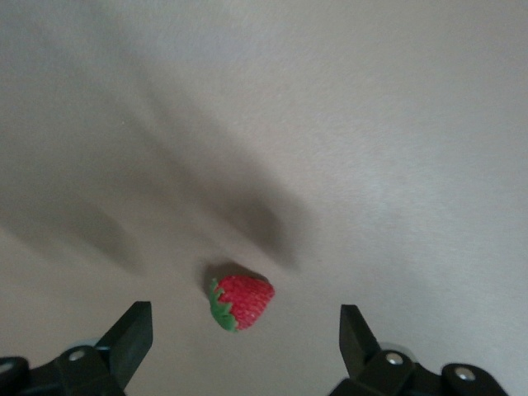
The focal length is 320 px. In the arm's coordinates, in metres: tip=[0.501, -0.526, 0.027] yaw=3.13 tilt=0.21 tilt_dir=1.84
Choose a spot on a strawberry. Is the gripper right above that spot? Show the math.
Strawberry: at (239, 299)
Spot straight below the gripper: (246, 315)
Error right in the image: about -0.003 m
Error up in the image: about 0.008 m
Image right, in the arm's axes = (cos(yaw), sin(yaw)) = (cos(3.13), sin(3.13)) = (-1.000, 0.012)
Image up, in the arm's axes = (-sin(yaw), cos(yaw)) = (-0.012, -1.000)
Move = error right * image right + error up * image up = -0.003 * (-1.000, 0.012) + 0.008 * (-0.012, -1.000) = (0.003, -0.008) m
New position = tip + move = (0.501, -0.526) + (0.003, -0.008) = (0.504, -0.534) m
Length of the move = sqrt(0.003^2 + (-0.008)^2) = 0.009 m
Lined up (within 0.02 m)? 0.009 < 0.02, so yes
